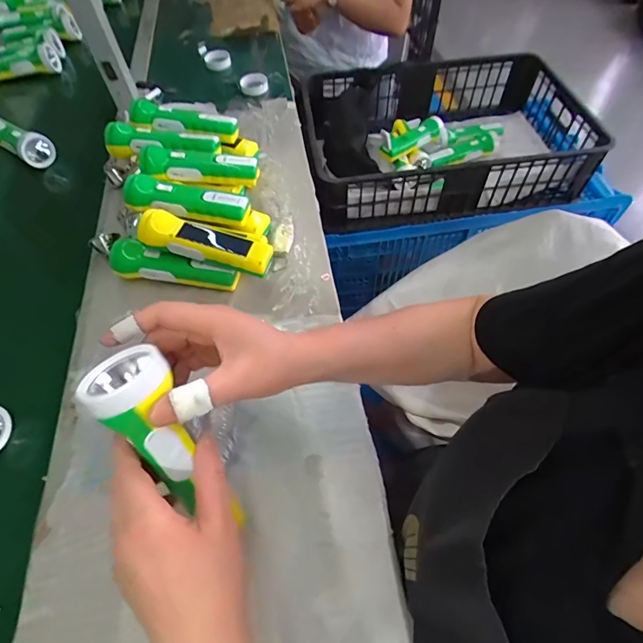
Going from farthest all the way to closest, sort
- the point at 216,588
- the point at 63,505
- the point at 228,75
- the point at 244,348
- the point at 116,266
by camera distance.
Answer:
the point at 228,75 > the point at 116,266 > the point at 63,505 > the point at 244,348 > the point at 216,588

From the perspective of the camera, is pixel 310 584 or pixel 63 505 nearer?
pixel 310 584

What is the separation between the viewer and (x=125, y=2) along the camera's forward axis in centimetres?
106.2

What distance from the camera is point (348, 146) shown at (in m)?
0.859

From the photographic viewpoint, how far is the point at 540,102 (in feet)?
3.308

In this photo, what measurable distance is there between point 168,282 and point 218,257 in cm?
8.8

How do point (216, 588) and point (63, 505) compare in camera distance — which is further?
point (63, 505)

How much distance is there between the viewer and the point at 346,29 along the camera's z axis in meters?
1.064

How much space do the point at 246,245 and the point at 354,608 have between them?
15.80 inches

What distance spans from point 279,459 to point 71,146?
947 mm

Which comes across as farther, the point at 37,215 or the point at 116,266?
the point at 37,215

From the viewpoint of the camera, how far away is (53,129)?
0.914 m

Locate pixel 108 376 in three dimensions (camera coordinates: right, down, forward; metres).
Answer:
(-0.138, 0.036, 0.257)

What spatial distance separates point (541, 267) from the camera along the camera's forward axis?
0.666 meters

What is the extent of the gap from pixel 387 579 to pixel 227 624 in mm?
177

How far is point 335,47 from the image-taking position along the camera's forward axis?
113.7 cm

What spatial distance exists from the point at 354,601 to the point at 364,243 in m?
0.666

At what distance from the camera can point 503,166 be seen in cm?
77.6

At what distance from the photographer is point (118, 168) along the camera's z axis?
2.100 ft

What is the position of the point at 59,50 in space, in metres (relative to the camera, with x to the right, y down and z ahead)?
(-0.583, -0.603, 0.886)

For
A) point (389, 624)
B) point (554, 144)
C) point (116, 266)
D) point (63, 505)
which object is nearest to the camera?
point (389, 624)

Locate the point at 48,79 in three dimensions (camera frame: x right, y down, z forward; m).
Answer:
(-0.604, -0.536, 0.881)

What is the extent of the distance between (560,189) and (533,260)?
1.071ft
